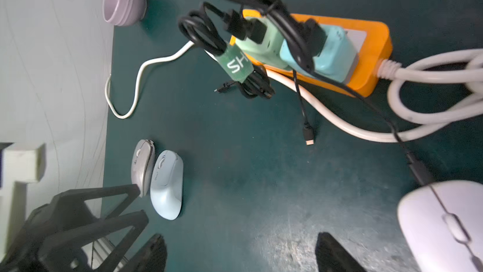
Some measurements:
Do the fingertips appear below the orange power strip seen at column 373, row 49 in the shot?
Yes.
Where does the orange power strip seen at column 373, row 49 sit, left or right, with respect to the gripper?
Right.
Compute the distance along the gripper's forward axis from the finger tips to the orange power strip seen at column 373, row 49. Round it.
Approximately 0.10 meters.
